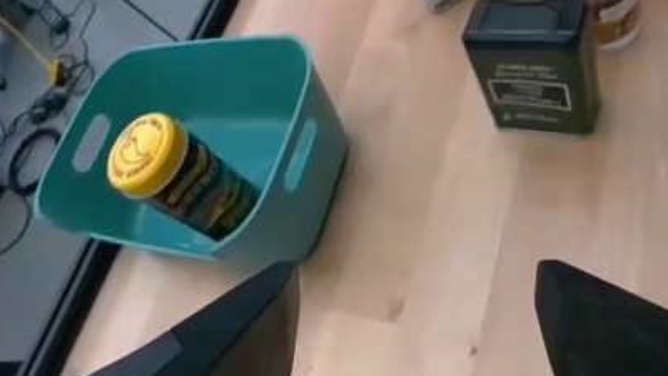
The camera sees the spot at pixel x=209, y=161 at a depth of 12.6 in.
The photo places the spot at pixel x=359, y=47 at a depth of 16.6 in.
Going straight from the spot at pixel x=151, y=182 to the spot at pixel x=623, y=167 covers 10.0 in.
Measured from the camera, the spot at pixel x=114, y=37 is 95.3 in away.
